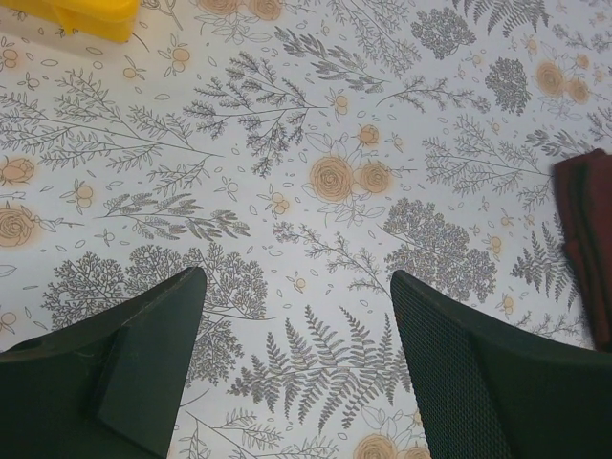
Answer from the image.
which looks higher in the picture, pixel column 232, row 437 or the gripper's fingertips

The gripper's fingertips

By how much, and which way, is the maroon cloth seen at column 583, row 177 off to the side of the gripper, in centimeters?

Right by 28.8 cm

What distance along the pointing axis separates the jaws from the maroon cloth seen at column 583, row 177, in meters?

0.202 m

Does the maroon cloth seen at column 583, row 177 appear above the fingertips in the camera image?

Yes

